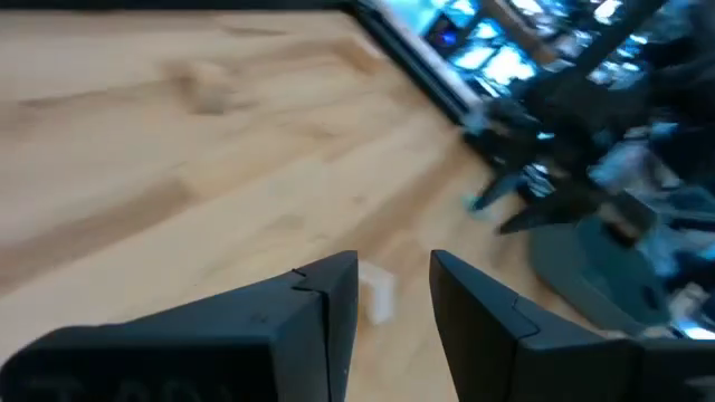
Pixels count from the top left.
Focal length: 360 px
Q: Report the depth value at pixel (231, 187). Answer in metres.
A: ~0.325 m
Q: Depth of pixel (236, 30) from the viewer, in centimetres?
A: ~45.7 cm
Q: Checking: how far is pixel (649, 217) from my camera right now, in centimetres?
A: ~28.4 cm
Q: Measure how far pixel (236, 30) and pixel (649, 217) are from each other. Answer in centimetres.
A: ~48.3 cm
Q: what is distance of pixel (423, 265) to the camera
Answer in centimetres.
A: ~40.5 cm
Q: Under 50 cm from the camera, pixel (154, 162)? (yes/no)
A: Yes
